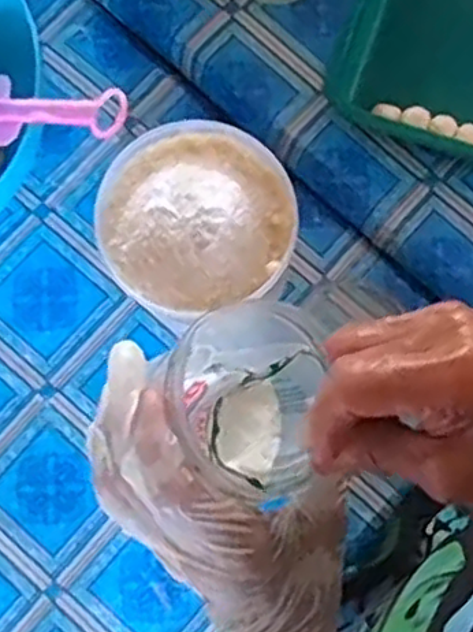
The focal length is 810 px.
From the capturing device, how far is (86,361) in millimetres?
598

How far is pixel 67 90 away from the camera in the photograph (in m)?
0.625

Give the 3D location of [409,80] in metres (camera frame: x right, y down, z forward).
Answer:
(0.139, -0.189, 0.633)

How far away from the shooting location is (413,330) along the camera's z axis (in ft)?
1.040

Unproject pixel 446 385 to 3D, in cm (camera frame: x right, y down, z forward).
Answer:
(7.4, 2.4, 28.4)

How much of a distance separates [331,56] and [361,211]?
0.381 ft

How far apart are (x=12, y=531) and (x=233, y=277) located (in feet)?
0.793

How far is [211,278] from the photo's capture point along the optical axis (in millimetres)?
498

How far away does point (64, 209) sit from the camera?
0.613 meters

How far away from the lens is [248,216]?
1.646ft

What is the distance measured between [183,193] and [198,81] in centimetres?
15.4

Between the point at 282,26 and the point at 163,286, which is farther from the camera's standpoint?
the point at 282,26

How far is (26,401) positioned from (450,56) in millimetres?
418

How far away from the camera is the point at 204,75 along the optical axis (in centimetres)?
59.7

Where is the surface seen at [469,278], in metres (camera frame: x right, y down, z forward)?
(0.165, -0.027, 0.562)

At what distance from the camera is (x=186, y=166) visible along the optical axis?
1.661ft

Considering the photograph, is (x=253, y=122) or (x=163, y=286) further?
(x=253, y=122)

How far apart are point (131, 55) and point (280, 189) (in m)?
0.204

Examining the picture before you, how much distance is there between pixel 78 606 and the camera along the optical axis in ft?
1.866
